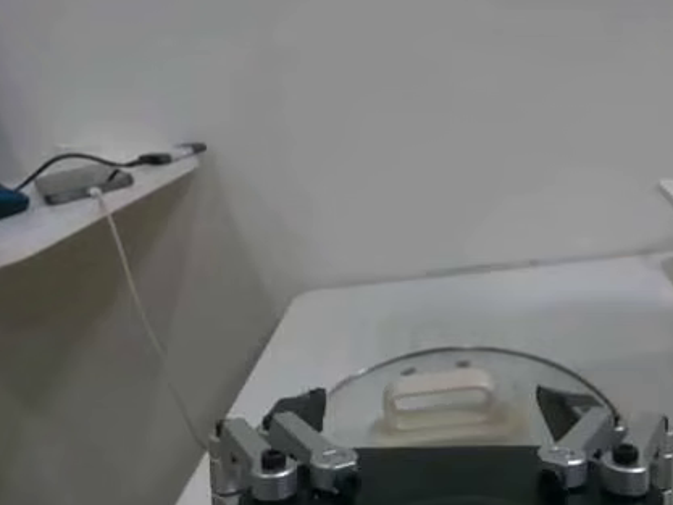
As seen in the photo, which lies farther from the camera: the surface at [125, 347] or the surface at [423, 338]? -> the surface at [125, 347]
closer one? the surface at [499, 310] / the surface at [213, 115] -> the surface at [499, 310]
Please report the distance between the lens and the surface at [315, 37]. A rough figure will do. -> 65 cm
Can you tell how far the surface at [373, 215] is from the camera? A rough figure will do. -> 71 cm
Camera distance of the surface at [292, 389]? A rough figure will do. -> 54 cm
